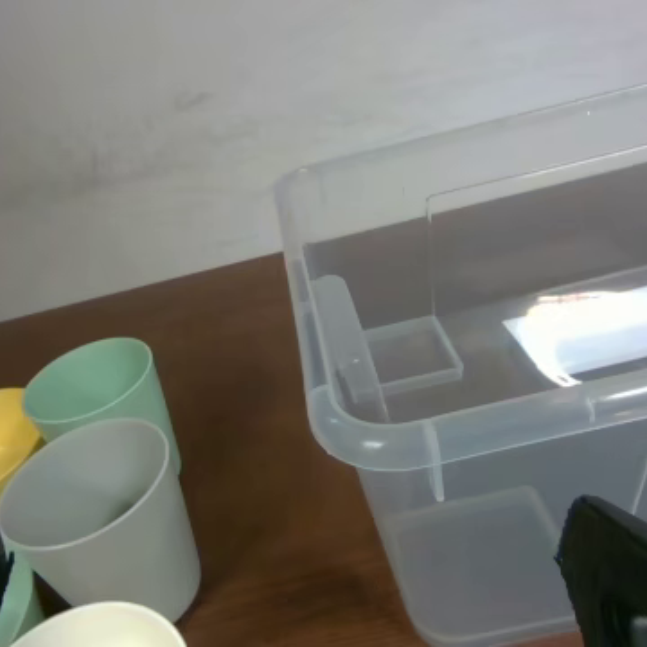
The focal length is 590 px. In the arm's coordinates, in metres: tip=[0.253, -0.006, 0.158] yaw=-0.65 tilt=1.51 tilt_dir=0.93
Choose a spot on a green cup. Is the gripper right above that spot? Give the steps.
Green cup: pixel (97, 385)
Where the gripper would land: below the image
Offset right in the image ≈ -0.145 m
Offset up in the image ≈ 0.229 m
Image right, in the arm's axes = (cos(yaw), sin(yaw)) = (cos(-0.65), sin(-0.65)) = (0.796, -0.605)
Image up, in the arm's axes = (-sin(yaw), cos(yaw)) = (0.605, 0.796)
Move = offset right * image right + offset up * image up = -0.145 * (0.796, -0.605) + 0.229 * (0.605, 0.796) = (0.023, 0.270) m
New position = tip + move = (0.253, -0.006) + (0.023, 0.270) = (0.276, 0.264) m
Distance to move = sqrt(0.023^2 + 0.270^2) = 0.271 m
Lined up (within 0.02 m)? 0.271 >= 0.02, so no
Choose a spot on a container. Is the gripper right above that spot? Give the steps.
Container: pixel (577, 263)
Where the gripper would land: below the image
Offset right in the image ≈ 0.184 m
Offset up in the image ≈ 0.322 m
Image right, in the arm's axes = (cos(yaw), sin(yaw)) = (cos(-0.65), sin(-0.65)) = (0.796, -0.605)
Image up, in the arm's axes = (-sin(yaw), cos(yaw)) = (0.605, 0.796)
Move = offset right * image right + offset up * image up = 0.184 * (0.796, -0.605) + 0.322 * (0.605, 0.796) = (0.341, 0.145) m
New position = tip + move = (0.253, -0.006) + (0.341, 0.145) = (0.594, 0.139) m
Distance to move = sqrt(0.341^2 + 0.145^2) = 0.371 m
Lined up (within 0.02 m)? 0.371 >= 0.02, so no
